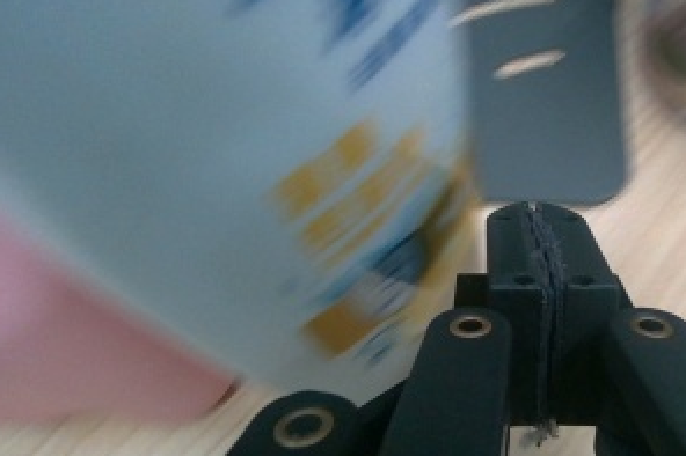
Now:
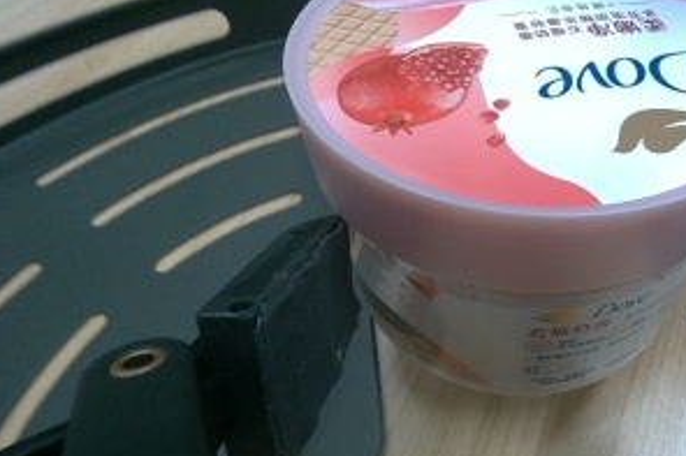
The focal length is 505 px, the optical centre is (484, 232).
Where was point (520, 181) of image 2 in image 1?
out of view
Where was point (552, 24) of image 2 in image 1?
out of view
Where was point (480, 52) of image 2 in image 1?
out of view
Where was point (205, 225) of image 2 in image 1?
[476, 1]
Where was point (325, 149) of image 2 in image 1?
out of view
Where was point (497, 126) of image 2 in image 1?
out of view
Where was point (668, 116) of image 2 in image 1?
out of view
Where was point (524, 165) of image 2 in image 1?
out of view
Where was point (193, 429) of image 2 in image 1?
on the gripper
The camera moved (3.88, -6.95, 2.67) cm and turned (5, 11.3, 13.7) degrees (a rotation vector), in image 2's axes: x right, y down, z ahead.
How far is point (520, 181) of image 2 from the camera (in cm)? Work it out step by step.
Same point in image 1: out of view, so can't triangulate
Depth ≈ 6.8 cm
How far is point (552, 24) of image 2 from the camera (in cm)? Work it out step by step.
Same point in image 1: out of view, so can't triangulate
Depth ≈ 9.0 cm
